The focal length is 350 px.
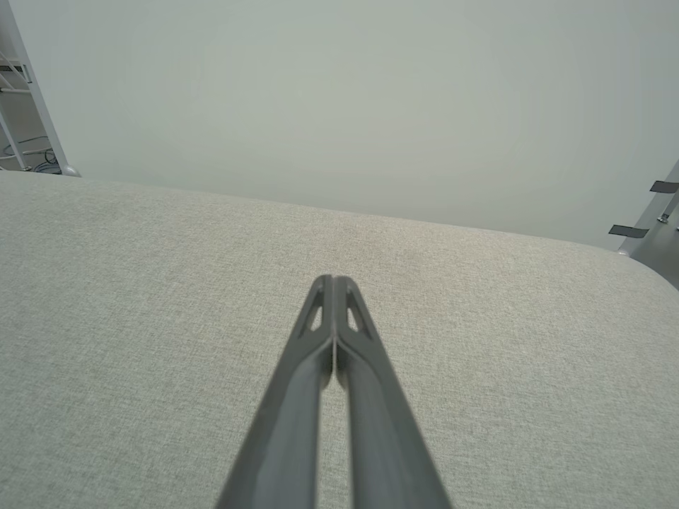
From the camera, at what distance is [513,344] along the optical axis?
0.961ft

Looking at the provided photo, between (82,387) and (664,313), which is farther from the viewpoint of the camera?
(664,313)

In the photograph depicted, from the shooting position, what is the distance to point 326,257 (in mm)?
358

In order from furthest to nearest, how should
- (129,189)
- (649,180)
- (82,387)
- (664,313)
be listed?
(649,180) > (129,189) > (664,313) > (82,387)

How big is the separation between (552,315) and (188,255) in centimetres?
35.4

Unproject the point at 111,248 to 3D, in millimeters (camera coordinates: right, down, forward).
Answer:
(-230, -6, 333)

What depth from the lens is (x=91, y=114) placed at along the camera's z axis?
0.659 meters

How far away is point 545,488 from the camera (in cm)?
20.9

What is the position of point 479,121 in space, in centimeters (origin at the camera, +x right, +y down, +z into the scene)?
(22.9, -21.8, 57.2)

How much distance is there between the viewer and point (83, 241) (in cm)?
33.9

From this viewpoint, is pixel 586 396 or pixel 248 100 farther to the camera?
pixel 248 100

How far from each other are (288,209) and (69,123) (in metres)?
0.593

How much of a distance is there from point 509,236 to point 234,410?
393 mm

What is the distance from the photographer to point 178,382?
230mm

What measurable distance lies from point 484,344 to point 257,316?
188 mm

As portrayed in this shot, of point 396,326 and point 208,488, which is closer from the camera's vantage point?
point 208,488

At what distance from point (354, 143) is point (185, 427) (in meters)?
0.530

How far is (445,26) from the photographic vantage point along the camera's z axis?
0.500 metres

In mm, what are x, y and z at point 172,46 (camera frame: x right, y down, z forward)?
(-284, -355, 563)

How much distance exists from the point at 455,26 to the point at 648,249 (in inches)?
50.51

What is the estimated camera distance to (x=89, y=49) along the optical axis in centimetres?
58.2

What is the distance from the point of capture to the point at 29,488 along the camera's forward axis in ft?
0.576

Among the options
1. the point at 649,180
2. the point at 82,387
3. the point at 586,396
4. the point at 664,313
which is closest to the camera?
the point at 82,387
